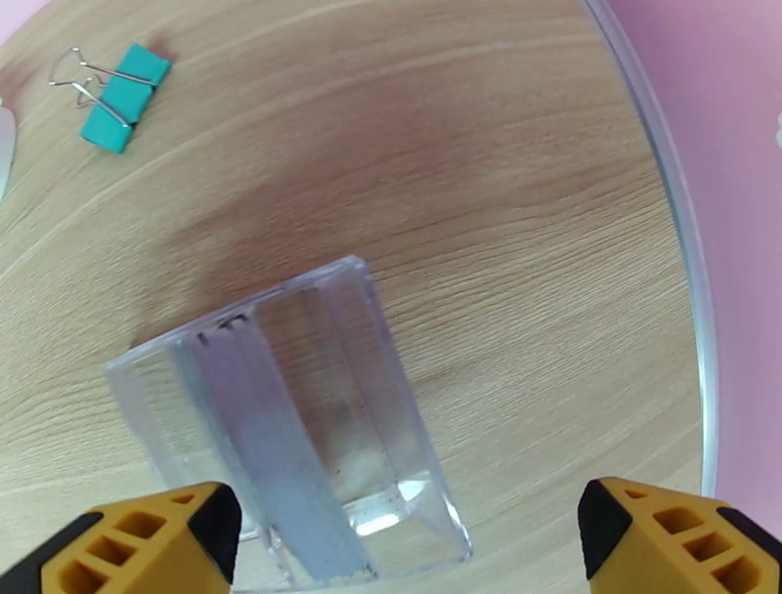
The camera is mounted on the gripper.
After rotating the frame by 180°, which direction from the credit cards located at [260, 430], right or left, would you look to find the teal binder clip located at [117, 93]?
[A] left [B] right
[B] right
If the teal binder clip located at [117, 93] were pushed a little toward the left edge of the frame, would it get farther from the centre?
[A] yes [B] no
[A] yes
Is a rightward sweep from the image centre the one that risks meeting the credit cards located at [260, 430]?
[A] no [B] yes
[A] no
